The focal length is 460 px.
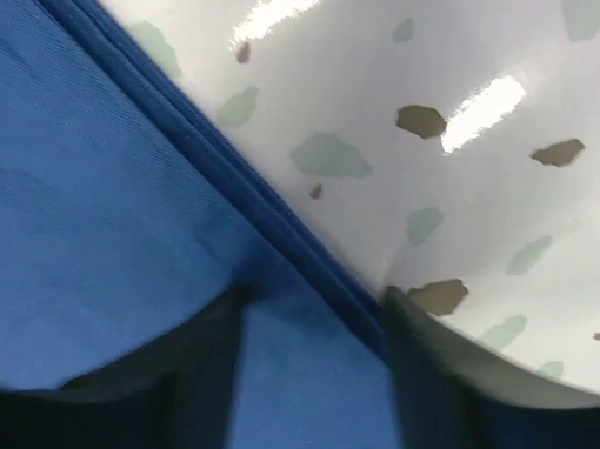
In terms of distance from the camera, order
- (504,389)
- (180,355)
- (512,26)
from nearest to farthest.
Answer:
(504,389) → (180,355) → (512,26)

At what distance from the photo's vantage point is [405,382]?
105 millimetres

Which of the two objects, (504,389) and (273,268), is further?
(273,268)

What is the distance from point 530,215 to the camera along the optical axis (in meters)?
0.13

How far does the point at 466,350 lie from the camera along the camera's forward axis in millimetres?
89

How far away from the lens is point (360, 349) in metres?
0.15

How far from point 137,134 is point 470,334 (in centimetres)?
12.1

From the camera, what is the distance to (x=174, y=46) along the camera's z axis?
118 millimetres

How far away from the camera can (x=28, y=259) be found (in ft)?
0.50

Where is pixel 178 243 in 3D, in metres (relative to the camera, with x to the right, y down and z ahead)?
(-0.037, 0.006, 0.143)

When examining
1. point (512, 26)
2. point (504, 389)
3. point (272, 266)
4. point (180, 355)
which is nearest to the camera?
point (504, 389)

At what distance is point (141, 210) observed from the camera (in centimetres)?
14.0

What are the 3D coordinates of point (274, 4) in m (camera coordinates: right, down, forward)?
(-0.006, -0.052, 0.111)

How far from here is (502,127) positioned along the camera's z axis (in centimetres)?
11.9

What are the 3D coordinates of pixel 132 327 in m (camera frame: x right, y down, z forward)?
(-0.058, 0.036, 0.162)

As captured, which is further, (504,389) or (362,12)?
(362,12)

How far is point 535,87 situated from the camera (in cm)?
11.4

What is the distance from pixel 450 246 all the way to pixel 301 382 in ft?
0.23

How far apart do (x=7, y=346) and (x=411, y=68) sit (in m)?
0.17

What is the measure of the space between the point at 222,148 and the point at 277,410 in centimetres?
10.0

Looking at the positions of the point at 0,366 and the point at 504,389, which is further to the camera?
the point at 0,366

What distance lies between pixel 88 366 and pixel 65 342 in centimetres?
1.2

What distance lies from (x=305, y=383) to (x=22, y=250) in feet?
0.34
